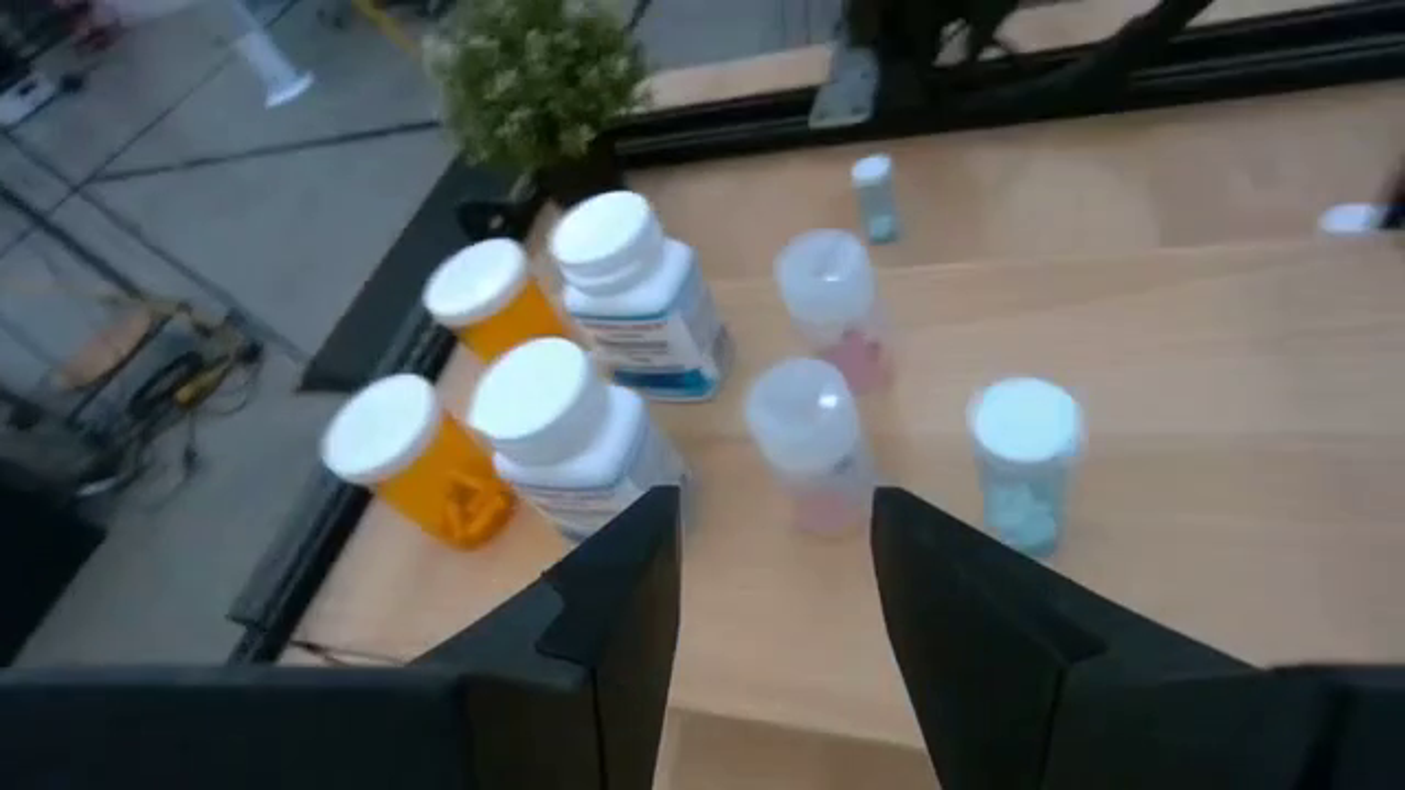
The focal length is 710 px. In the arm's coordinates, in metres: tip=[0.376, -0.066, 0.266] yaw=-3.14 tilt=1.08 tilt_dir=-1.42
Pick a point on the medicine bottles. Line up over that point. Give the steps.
Medicine bottles: pixel (637, 297)
Going straight down, the gripper lands at: (864, 744)
Offset right in the picture ≈ -0.055 m
Offset up in the picture ≈ 0.140 m
Picture right, in the arm's axes = (cos(yaw), sin(yaw)) = (cos(-3.14), sin(-3.14)) = (-1.000, -0.002)
Picture up, in the arm's axes = (-sin(yaw), cos(yaw)) = (0.002, -1.000)
Move = offset right * picture right + offset up * picture up = -0.055 * (-1.000, -0.002) + 0.140 * (0.002, -1.000) = (0.055, -0.140) m
Target = tip + move = (0.376, -0.066) + (0.055, -0.140) = (0.431, -0.206) m
Length of the move = sqrt(0.055^2 + (-0.140)^2) = 0.150 m
Lined up already (within 0.02 m)? 0.150 >= 0.02, so no
